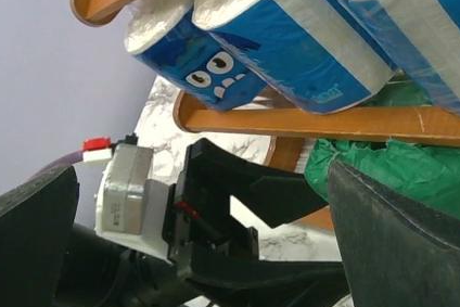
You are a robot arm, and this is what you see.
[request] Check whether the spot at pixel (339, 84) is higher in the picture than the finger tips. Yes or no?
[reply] Yes.
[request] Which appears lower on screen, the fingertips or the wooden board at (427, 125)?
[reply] The fingertips are lower in the camera image.
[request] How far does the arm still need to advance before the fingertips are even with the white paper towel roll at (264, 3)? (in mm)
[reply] Looks like 104mm.
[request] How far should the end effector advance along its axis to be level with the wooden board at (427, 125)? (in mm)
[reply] 59mm or so.
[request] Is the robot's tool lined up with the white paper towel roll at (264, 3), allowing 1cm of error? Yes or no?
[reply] no
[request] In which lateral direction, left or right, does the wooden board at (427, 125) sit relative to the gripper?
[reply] My answer: right.
